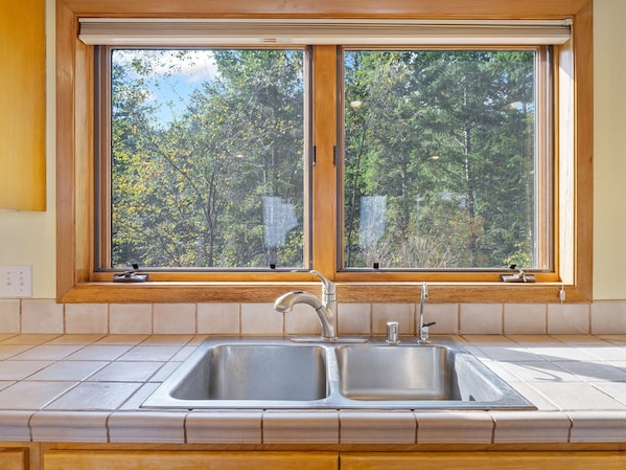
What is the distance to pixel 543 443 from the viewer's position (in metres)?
0.96

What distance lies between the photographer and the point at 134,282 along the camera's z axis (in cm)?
166

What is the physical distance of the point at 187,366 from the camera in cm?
126

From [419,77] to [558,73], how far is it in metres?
0.53

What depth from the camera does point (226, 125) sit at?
67.4 inches

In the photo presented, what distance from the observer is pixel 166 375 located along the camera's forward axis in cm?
119

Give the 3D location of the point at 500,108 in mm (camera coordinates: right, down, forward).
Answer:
(726, -491, 1721)

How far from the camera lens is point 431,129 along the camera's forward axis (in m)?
1.71

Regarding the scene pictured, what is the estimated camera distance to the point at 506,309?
1.62 metres

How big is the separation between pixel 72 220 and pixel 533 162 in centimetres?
175

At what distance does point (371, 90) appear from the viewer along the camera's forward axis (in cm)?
171

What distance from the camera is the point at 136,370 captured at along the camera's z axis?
1.22m

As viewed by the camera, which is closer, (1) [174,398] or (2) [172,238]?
(1) [174,398]

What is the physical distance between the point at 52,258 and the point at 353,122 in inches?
48.0

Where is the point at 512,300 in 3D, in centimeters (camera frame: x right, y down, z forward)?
(72, 24, 162)

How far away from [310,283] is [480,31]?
3.62 ft

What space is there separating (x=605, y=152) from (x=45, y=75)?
205cm

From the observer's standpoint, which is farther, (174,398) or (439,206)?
(439,206)

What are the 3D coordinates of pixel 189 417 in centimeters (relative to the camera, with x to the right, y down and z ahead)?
(-26, 38, 94)

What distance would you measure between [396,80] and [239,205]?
2.54 ft

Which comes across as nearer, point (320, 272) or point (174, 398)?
point (174, 398)
